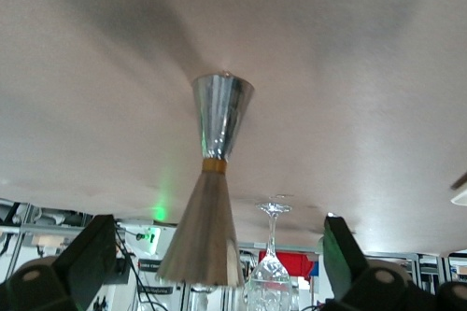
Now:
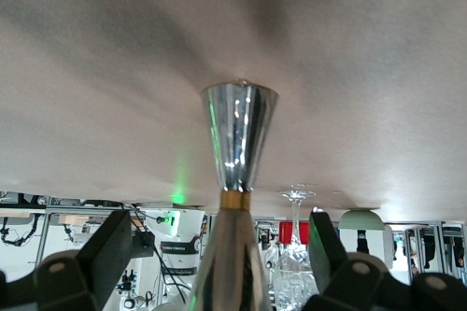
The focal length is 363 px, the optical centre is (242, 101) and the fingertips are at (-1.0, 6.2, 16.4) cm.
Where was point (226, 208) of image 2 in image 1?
[206, 171]
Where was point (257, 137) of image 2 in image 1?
[235, 119]
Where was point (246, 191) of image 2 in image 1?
[223, 161]
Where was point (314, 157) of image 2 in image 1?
[287, 159]
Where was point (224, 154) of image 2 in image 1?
[208, 132]
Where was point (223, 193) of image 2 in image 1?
[205, 161]
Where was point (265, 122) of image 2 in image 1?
[242, 109]
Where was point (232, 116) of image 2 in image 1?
[216, 100]
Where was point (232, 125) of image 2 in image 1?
[215, 108]
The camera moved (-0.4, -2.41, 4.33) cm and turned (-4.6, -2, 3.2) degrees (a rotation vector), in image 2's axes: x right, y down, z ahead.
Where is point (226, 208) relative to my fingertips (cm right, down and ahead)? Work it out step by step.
Same point in image 1: (206, 171)
Lens distortion: small
Without the rotation = (206, 171) rotated by (4.6, 2, -3.2) degrees = (222, 143)
Shift in y = 143 - 208 = -65 px
Pixels from centre = 143 - 101 = 42 px
Depth = (focal length * move down - pixels from centre * move ahead) / shift = (363 * (-2.41) - 42 * 4.33) / (-65) = (-874.83 - 181.86) / (-65) = -1056.69 / (-65) = 16.3 cm
Right of the camera = (x - centre x) * depth / focal length = (226 - 242) * 16.3 / 363 = -0.7 cm
Down from the camera = (y - centre y) * depth / focal length = (208 - 101) * 16.3 / 363 = 4.8 cm
Offset = (right, down, depth) - fingertips = (-0.7, 4.8, 16.3) - (-1.0, 6.2, 16.4) = (0.3, -1.4, -0.1) cm
Would the fingertips close on that exact spot? maybe
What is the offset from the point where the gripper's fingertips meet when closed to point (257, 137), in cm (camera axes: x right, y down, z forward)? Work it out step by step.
Same point in image 1: (235, 119)
Lens distortion: small
Without the rotation = (235, 119) rotated by (4.6, 2, -3.2) degrees = (248, 90)
Shift in y = 90 - 137 = -47 px
Pixels from centre = 90 - 101 = -11 px
Depth = (focal length * move down - pixels from centre * move ahead) / shift = (363 * (-2.41) - (-11) * 4.33) / (-47) = (-874.83 - (-47.63)) / (-47) = -827.2 / (-47) = 17.6 cm
Right of the camera = (x - centre x) * depth / focal length = (257 - 242) * 17.6 / 363 = 0.7 cm
Down from the camera = (y - centre y) * depth / focal length = (137 - 101) * 17.6 / 363 = 1.7 cm
Offset = (right, down, depth) - fingertips = (0.7, 1.7, 17.6) - (-1.0, 6.2, 16.4) = (1.7, -4.5, 1.2) cm
Would the fingertips close on that exact spot? no
